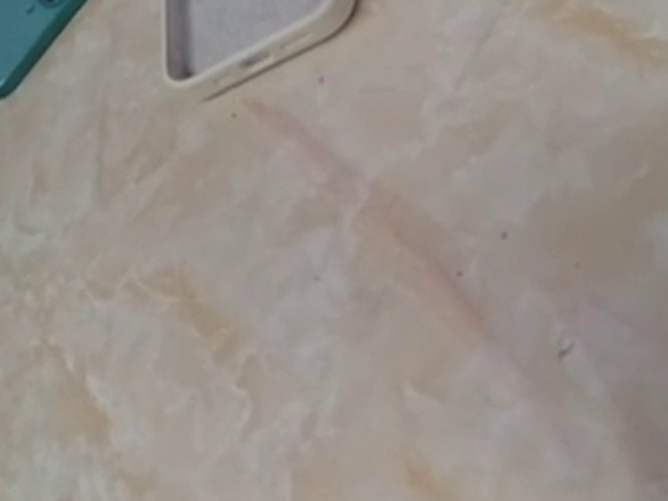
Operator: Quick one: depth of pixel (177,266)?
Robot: The depth is 11.6 inches.
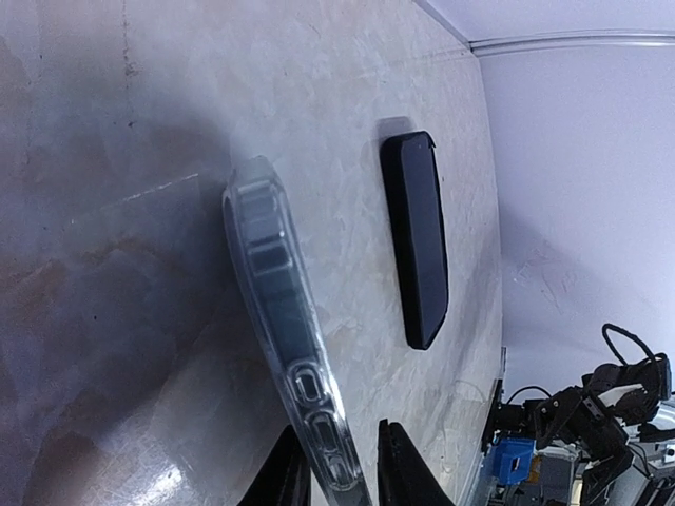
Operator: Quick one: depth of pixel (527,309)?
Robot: The depth is 32.3 inches.
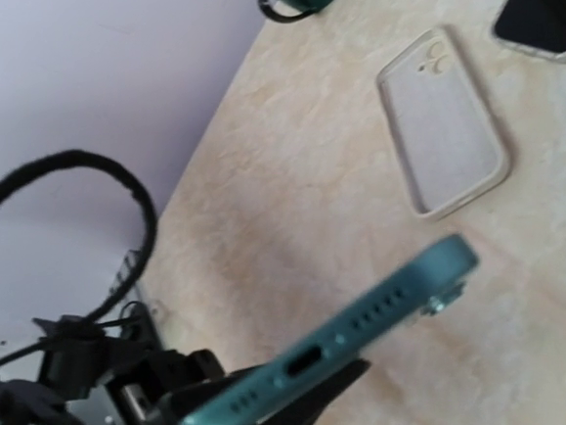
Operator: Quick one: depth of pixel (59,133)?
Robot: The depth is 24.3 inches.
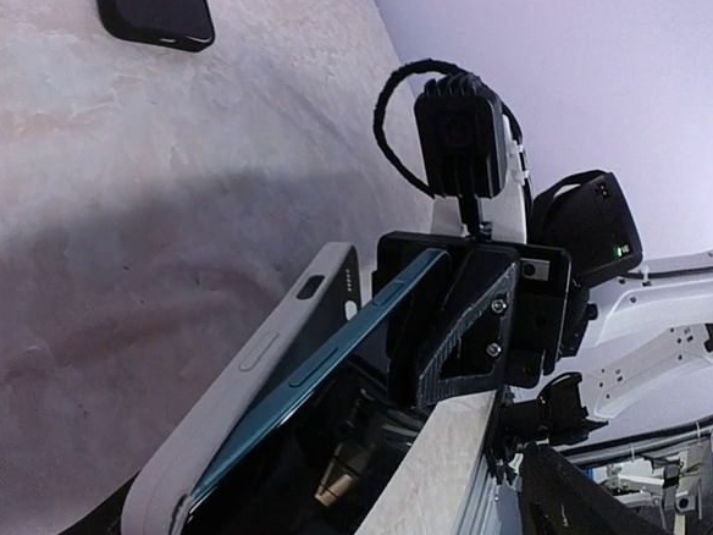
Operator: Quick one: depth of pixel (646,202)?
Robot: The depth is 23.7 inches.
